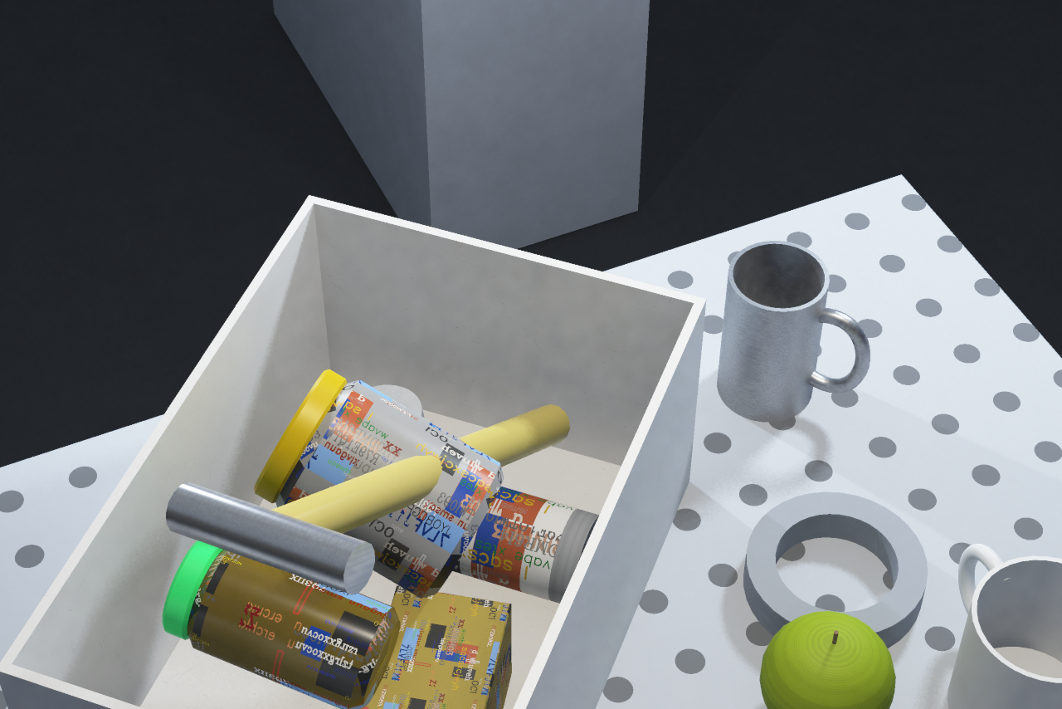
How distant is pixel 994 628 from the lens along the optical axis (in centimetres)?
122.9

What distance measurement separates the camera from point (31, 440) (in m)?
2.495

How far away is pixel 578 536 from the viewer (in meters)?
1.233

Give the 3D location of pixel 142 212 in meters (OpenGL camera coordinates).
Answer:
(-0.528, 0.193, -2.775)

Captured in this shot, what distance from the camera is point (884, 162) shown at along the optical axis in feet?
9.347

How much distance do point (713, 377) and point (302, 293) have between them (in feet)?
0.974

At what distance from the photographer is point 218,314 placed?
8.672 feet

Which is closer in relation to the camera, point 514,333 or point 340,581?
point 340,581

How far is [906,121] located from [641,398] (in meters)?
1.719

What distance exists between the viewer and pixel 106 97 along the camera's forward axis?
2.940 meters

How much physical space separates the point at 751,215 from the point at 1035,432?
56.04 inches

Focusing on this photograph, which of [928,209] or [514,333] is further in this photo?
[928,209]

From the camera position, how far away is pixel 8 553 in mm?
1300

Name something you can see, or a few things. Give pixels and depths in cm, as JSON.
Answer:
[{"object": "hammer", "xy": [343, 507], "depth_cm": 105.7}]

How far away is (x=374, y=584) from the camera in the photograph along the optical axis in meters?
1.280

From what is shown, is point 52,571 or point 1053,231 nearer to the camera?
point 52,571

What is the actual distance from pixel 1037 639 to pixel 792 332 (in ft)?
0.804

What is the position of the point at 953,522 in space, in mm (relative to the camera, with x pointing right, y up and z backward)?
(273, -108, -1319)
